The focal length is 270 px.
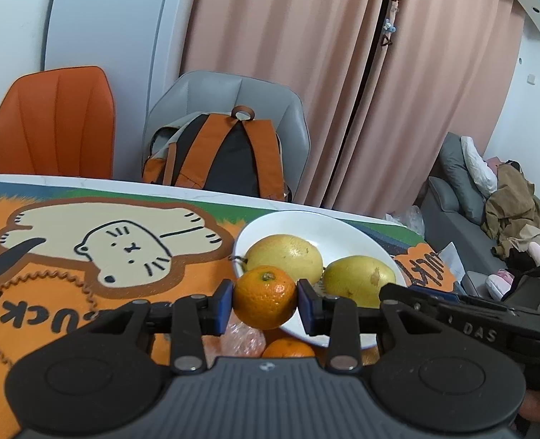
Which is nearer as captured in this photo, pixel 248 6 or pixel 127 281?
pixel 127 281

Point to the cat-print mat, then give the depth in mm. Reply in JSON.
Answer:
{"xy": [90, 263], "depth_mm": 243}

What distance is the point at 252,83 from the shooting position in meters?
0.739

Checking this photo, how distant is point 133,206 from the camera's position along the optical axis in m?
0.345

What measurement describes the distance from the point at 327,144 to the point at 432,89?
0.857m

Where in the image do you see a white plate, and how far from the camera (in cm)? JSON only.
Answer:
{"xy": [344, 231], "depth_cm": 35.4}

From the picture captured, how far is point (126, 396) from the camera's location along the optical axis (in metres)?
0.043

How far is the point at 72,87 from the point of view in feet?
2.068

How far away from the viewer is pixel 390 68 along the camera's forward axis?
124.4cm

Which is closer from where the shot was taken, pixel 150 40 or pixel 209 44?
pixel 150 40

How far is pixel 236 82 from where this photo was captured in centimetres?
73.8

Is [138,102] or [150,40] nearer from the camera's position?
[150,40]

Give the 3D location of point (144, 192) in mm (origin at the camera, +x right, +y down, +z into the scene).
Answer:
(-195, -42, 379)

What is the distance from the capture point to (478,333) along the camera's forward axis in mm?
95

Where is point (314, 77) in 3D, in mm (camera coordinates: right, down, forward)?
(244, -771, 1280)

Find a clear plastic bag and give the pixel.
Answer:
(242, 339)

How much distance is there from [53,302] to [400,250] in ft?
1.632

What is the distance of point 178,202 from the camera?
37.8 cm

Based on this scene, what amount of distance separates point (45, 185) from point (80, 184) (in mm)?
70

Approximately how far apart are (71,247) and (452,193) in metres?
2.132
